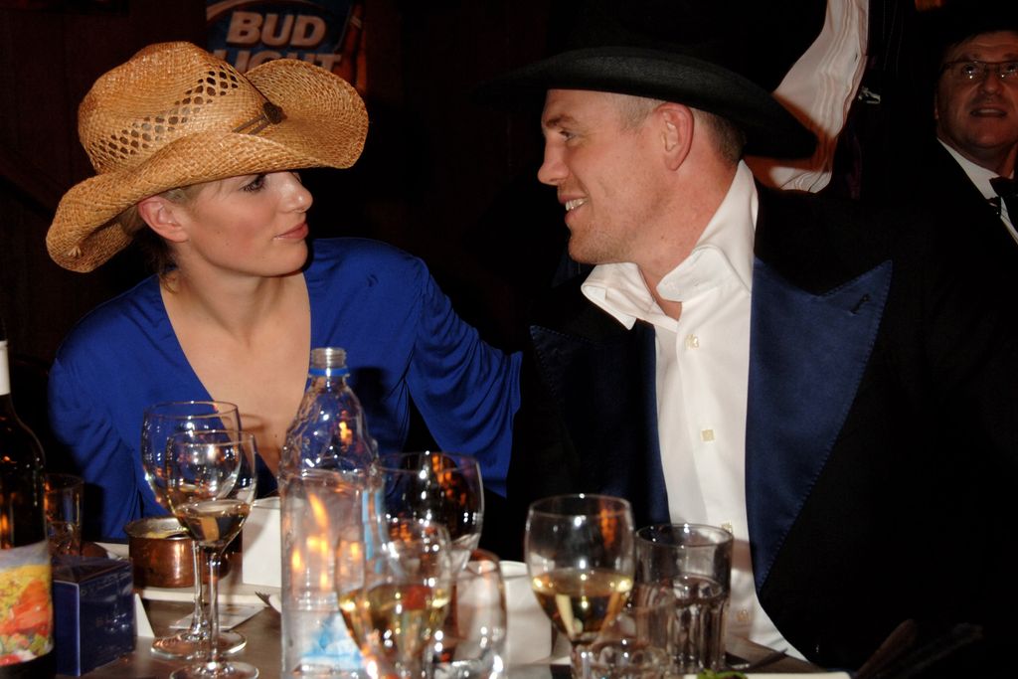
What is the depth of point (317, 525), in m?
1.083
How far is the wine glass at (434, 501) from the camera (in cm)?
118.2
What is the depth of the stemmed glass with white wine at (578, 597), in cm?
102.1
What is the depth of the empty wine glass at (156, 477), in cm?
129.9
